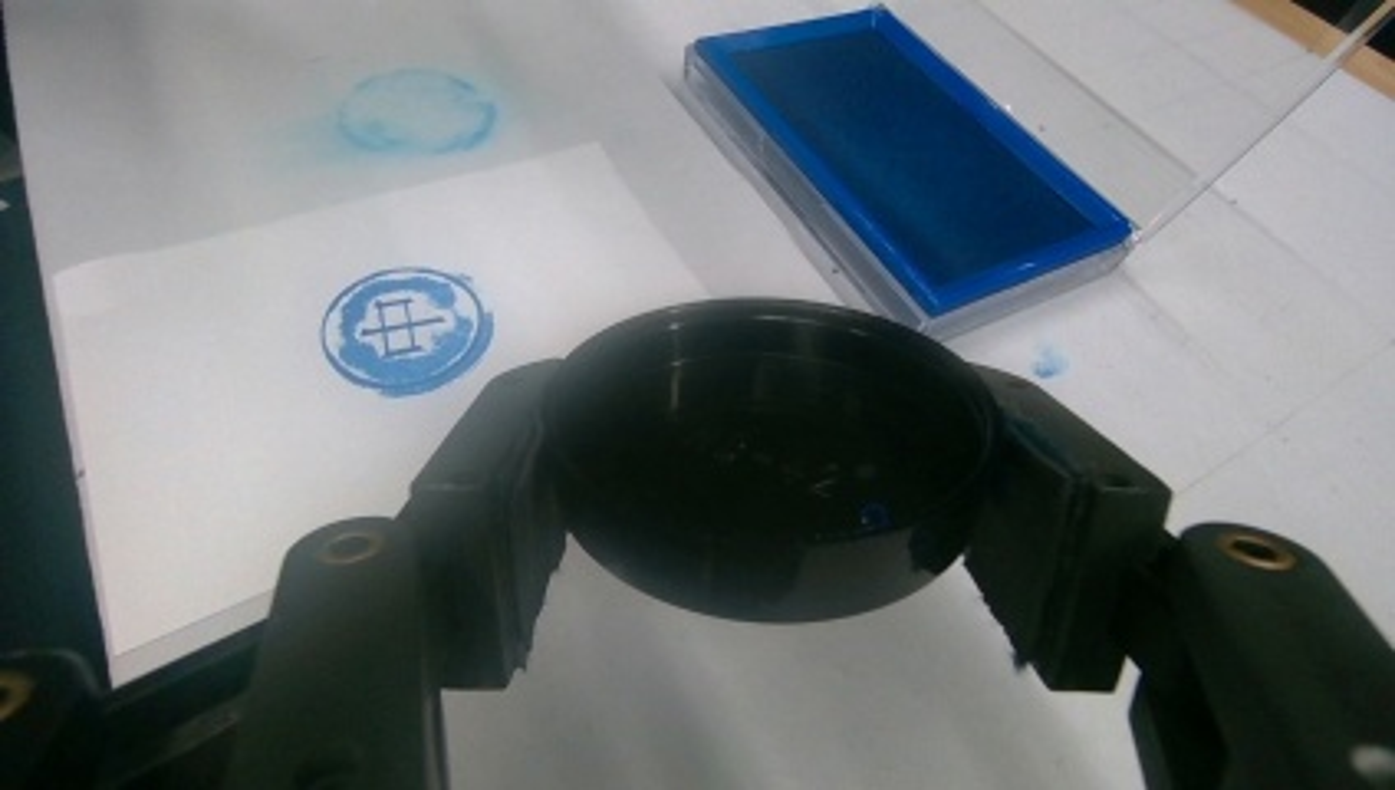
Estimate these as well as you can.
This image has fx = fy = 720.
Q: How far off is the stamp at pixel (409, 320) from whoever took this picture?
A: 19 centimeters.
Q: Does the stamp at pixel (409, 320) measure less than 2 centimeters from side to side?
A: No.
